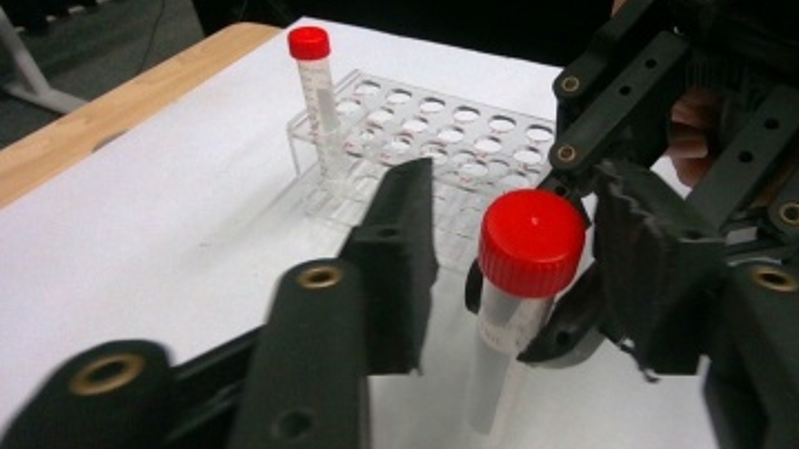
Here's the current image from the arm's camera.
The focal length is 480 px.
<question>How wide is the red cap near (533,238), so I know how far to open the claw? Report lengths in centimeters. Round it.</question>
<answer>2</answer>
